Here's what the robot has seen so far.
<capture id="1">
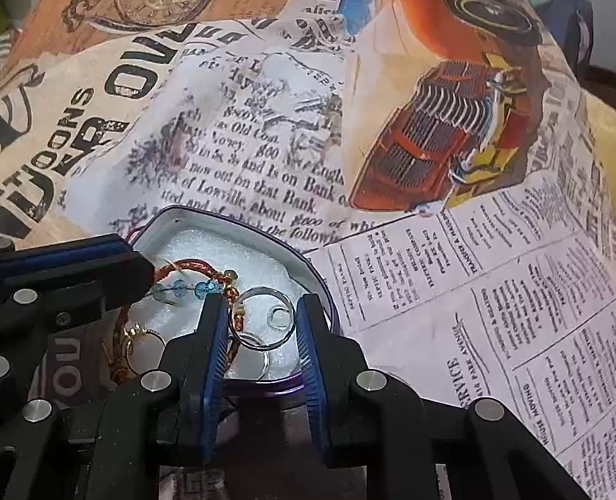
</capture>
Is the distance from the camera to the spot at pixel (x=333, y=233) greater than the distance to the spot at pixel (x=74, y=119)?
no

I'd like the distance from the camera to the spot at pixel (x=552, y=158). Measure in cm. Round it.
The camera is 22 cm from the spot at pixel (x=552, y=158).

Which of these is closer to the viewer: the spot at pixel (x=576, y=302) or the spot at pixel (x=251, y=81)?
The spot at pixel (x=576, y=302) is nearer.

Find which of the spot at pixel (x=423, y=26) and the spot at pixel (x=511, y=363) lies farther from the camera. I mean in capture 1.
It would be the spot at pixel (x=423, y=26).

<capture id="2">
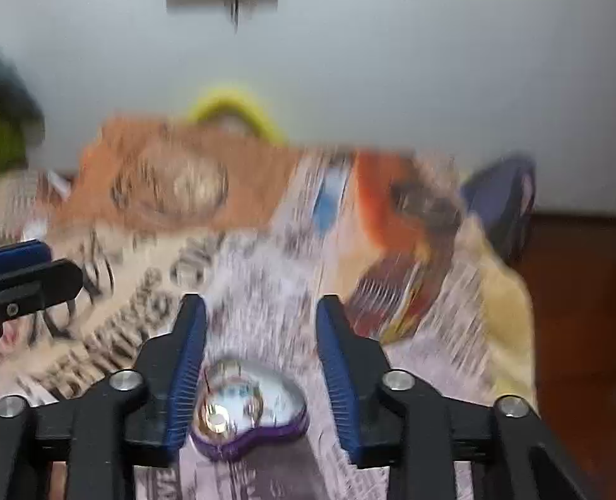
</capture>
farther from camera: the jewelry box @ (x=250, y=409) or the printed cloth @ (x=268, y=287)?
The farther one is the printed cloth.

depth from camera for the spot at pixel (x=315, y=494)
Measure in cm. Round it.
It's roughly 26 cm from the lens.

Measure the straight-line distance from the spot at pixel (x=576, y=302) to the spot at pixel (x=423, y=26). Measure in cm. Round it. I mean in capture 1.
About 36 cm, straight-line.

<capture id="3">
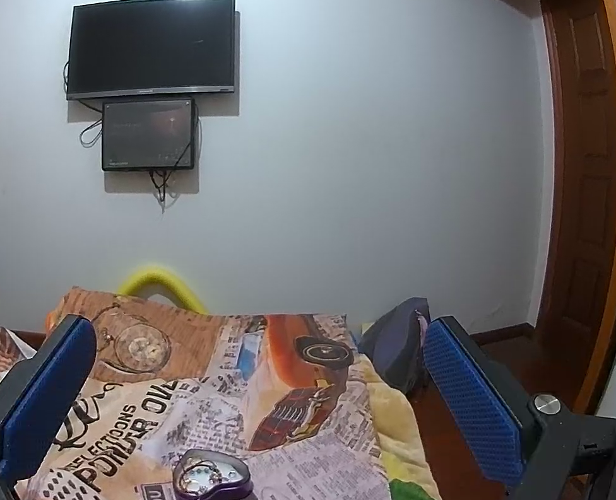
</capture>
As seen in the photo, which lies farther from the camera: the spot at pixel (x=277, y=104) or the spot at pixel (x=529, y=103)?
The spot at pixel (x=529, y=103) is deeper.

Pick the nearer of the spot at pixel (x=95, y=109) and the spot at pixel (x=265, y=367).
The spot at pixel (x=265, y=367) is nearer the lens.

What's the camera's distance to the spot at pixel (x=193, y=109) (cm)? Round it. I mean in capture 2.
141 cm, roughly.

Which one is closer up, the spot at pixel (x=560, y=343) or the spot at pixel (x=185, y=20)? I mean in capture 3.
the spot at pixel (x=185, y=20)

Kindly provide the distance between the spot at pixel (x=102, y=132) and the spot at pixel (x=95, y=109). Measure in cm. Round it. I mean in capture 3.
About 14 cm.

